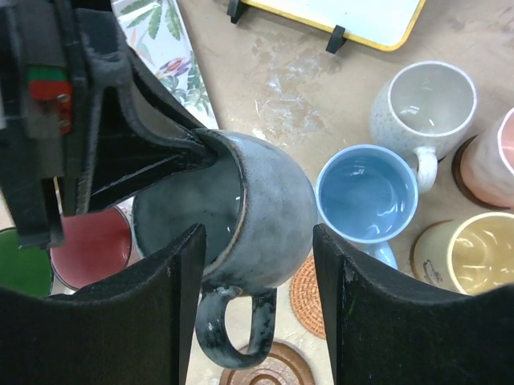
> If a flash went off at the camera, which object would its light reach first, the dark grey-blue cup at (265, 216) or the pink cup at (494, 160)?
the dark grey-blue cup
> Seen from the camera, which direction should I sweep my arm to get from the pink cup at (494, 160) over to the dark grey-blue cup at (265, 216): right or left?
left
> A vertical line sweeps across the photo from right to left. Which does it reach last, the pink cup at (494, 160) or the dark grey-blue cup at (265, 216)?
the dark grey-blue cup
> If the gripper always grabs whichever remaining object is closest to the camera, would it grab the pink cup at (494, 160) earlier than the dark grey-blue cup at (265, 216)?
no
